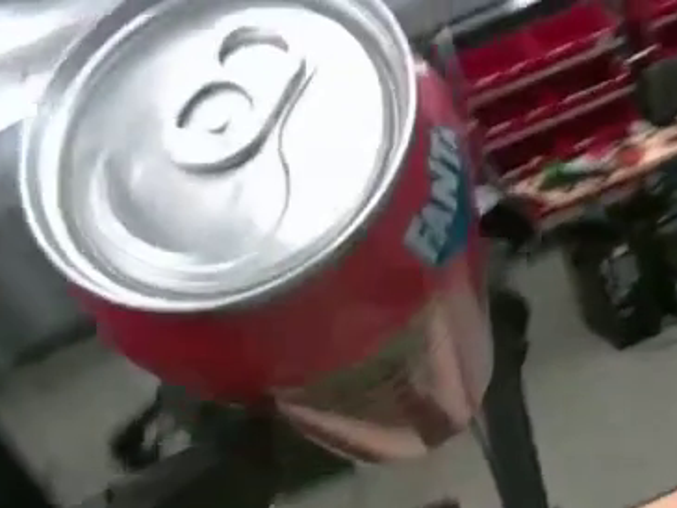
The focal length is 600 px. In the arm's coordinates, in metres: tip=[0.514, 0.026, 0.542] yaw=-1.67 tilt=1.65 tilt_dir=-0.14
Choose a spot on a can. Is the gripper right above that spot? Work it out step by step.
Can: at (247, 188)
Where the gripper would land: (482, 438)
Offset right in the image: about -0.016 m
Offset up in the image: about -0.010 m (measured in the arm's xy plane; from this camera angle, the point appears above the landing spot)
Image right, in the arm's axes = (cos(yaw), sin(yaw)) = (cos(-1.67), sin(-1.67)) = (-0.099, -0.995)
Image up, in the arm's axes = (-sin(yaw), cos(yaw)) = (0.995, -0.099)
Move = offset right * image right + offset up * image up = -0.016 * (-0.099, -0.995) + (-0.010) * (0.995, -0.099) = (-0.008, 0.017) m
Goal = tip + move = (0.514, 0.026) + (-0.008, 0.017) = (0.506, 0.043) m
Distance to move = sqrt((-0.008)^2 + 0.017^2) = 0.019 m
Lined up (within 0.02 m)? 0.019 < 0.02, so yes
